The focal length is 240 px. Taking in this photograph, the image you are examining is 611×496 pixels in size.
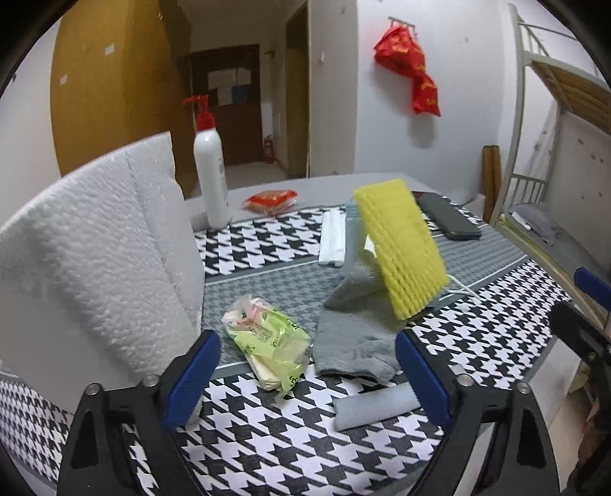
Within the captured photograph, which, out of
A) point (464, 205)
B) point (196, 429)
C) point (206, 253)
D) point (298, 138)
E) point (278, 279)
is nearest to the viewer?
point (196, 429)

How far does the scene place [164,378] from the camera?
0.216 feet

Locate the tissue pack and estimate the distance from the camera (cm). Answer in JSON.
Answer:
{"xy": [267, 343], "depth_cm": 15.4}

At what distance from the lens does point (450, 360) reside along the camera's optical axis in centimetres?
16.0

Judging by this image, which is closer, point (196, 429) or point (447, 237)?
point (196, 429)

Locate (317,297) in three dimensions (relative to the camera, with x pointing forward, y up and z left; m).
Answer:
(0.225, -0.031, -0.010)

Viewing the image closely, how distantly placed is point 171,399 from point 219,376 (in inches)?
4.40

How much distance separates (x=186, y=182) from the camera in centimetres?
227.5

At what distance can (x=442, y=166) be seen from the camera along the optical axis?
1.452 metres

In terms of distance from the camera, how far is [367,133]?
1176mm

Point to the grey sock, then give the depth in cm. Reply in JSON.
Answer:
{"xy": [351, 340], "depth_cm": 18.0}

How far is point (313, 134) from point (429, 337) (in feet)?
6.471

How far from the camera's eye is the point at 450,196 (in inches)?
65.27

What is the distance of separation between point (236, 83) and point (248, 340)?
3.843 metres

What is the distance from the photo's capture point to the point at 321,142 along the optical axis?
65.20 inches

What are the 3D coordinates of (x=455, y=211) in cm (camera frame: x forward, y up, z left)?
(36.2, 10.0, -27.2)

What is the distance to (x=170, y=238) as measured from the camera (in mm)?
150

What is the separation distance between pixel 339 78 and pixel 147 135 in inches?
51.20

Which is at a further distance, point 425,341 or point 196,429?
point 425,341
